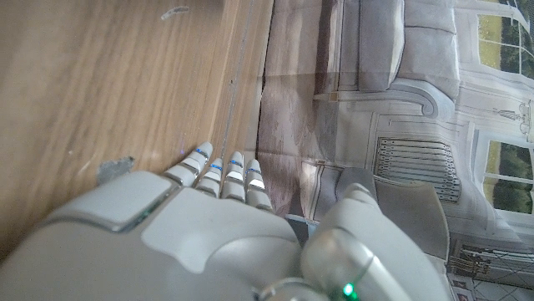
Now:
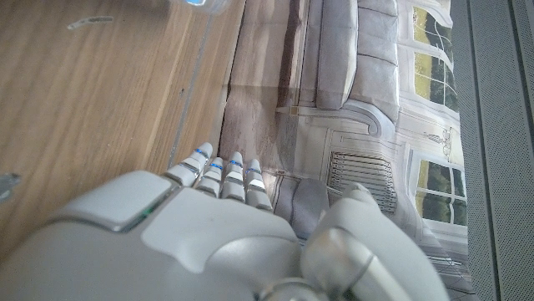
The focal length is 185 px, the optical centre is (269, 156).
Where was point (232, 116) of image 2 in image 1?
[268, 108]
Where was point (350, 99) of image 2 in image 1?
[398, 77]
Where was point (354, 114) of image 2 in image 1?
[404, 95]
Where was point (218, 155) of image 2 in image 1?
[255, 147]
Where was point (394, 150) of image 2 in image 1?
[454, 131]
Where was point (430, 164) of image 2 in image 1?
[502, 145]
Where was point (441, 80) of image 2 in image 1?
[516, 44]
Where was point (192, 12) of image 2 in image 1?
[239, 0]
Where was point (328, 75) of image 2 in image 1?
[371, 54]
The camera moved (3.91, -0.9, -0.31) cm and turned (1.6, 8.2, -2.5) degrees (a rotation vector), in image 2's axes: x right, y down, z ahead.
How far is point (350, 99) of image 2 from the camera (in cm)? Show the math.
In image 1: (398, 77)
Lens distortion: small, but non-square pixels can throw off triangulation
Depth by eye ≈ 55.5 cm
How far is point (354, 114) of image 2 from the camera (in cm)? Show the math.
In image 1: (404, 95)
Lens distortion: small
Without the rotation = (404, 95) rotated by (-1.6, -8.2, 2.5) degrees = (368, 110)
Disparity in x = 368 - 354 = 14 px
Pixels from centre = 368 - 269 = 99 px
Depth = (focal length · move right - pixels from centre · move ahead) / disparity = (185 · 3.91 - 99 · (-0.31)) / 14 = (723.35 - (-30.69)) / 14 = 754.04 / 14 = 53.9 cm
